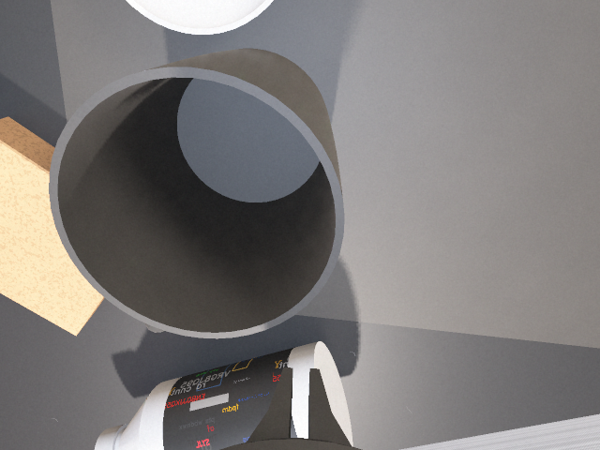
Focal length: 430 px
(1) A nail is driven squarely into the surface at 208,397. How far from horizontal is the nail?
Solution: 15 deg.
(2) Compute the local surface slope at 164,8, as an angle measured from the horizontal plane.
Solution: 59 deg.
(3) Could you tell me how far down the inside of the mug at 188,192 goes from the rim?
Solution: 10.0 centimeters.
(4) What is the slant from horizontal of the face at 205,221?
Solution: 88 deg.
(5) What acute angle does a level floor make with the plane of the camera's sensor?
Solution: 26 deg.
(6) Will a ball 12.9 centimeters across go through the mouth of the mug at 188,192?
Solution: No.
